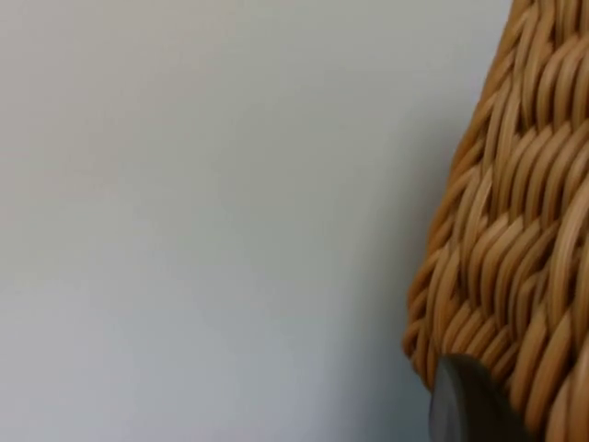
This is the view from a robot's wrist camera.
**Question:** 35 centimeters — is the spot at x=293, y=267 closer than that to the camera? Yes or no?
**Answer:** yes

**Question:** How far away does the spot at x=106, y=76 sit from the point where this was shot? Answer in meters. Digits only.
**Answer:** 0.172

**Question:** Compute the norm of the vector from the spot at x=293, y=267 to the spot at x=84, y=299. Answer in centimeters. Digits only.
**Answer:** 7.8

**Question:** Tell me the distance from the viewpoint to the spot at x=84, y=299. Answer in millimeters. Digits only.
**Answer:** 174

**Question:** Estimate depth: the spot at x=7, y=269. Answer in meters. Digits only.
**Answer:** 0.158

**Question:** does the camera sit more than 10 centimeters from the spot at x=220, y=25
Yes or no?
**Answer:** yes

